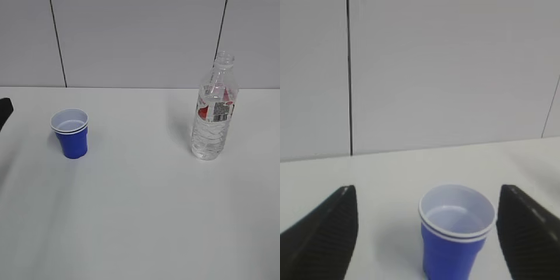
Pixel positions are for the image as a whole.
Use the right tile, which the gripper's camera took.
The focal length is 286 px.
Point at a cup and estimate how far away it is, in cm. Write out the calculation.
Position in the image: (455, 238)
Opposite edges: (421, 232), (488, 232)
Apparent size = 488 − 421 = 67 px
Physical size ≈ 6.0 cm
Depth = focal length × physical size / apparent size = 286 × 6.0 / 67 = 25.6 cm
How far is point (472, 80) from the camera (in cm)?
49.9
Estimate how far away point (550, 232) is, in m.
0.081
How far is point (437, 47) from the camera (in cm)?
45.1
